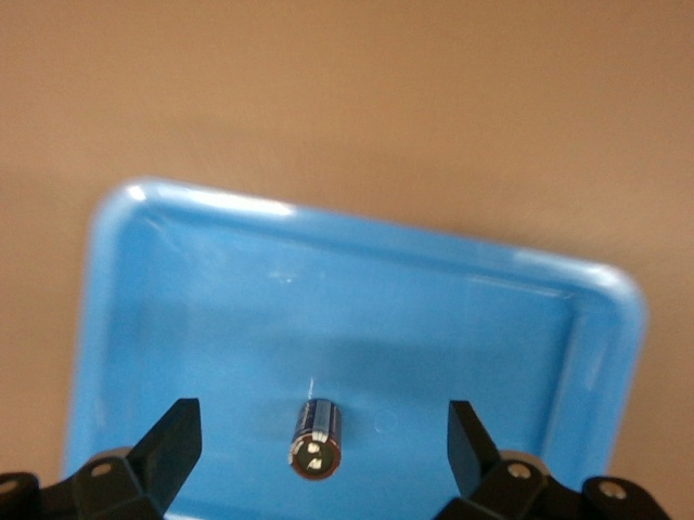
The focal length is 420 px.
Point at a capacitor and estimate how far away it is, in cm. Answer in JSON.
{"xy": [316, 439], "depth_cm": 23.3}
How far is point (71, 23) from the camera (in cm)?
24.8
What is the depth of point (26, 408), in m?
0.278
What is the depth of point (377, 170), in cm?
26.3
